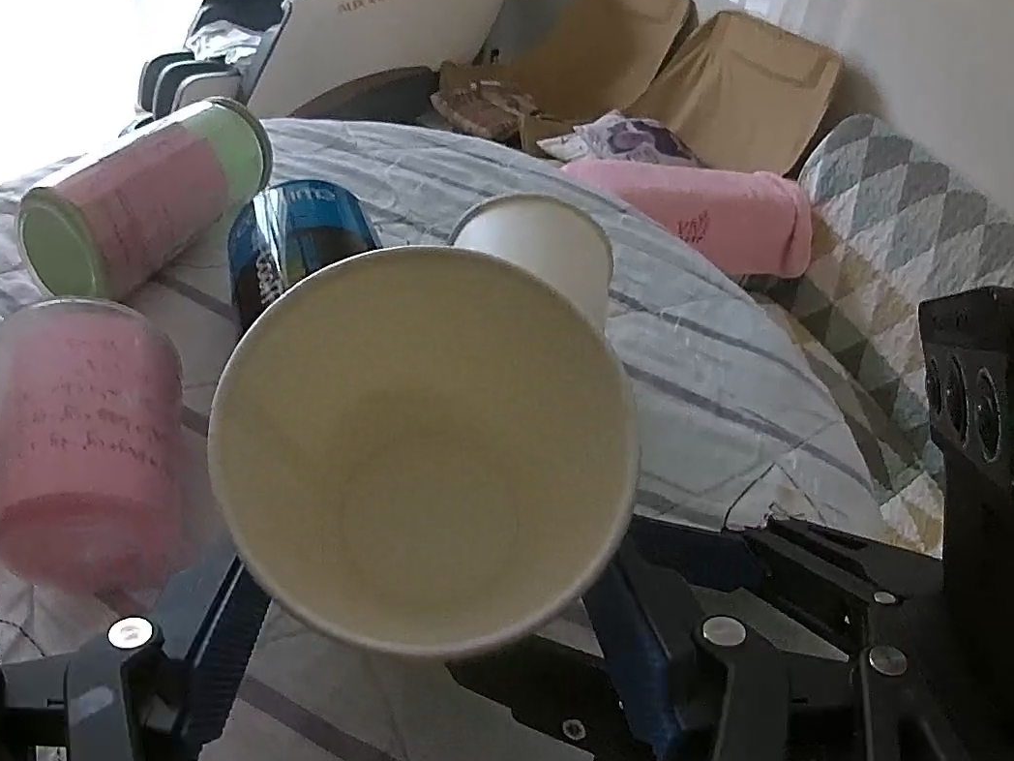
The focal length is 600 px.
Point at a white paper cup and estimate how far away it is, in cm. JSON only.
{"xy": [427, 450], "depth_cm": 11.4}
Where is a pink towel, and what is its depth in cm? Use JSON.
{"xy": [707, 208], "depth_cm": 88.7}
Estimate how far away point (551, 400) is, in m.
0.107
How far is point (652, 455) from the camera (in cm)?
22.1
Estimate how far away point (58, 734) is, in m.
0.061
